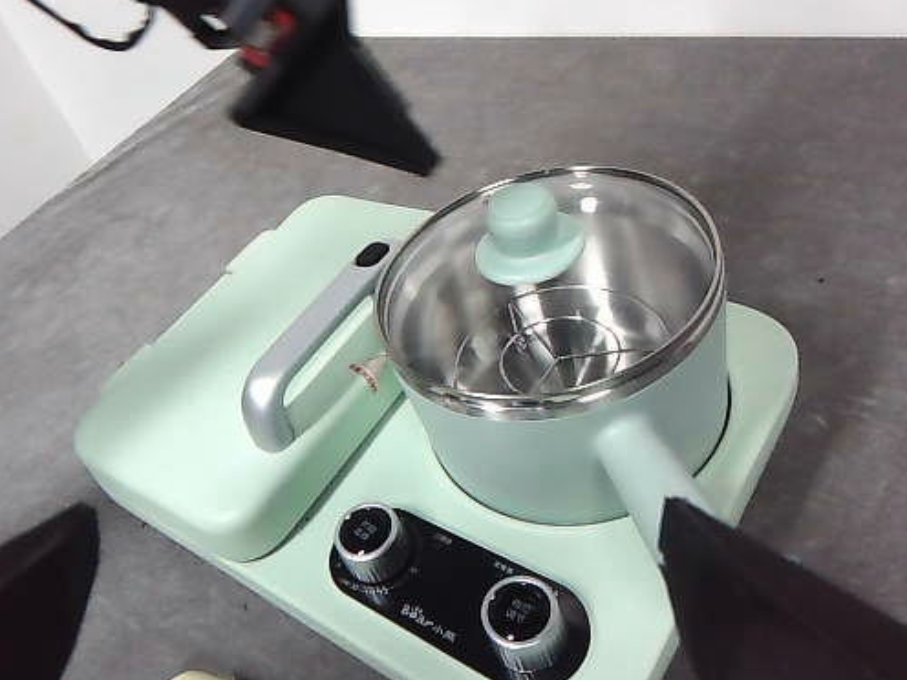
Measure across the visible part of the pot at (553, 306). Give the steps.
True size: about 20.6 cm
Edges: (333, 281), (726, 383)
Apparent size = sqrt((726 - 333)^2 + (383 - 281)^2) = 406 px
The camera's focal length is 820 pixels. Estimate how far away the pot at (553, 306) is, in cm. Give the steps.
Depth = focal length * true size / apparent size = 820 * 20.6 / 406 = 41.6 cm
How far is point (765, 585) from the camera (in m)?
0.093
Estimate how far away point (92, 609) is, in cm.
50.9
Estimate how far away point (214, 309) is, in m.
0.537
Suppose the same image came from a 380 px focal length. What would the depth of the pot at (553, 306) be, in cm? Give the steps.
Depth = focal length * true size / apparent size = 380 * 20.6 / 406 = 19.3 cm
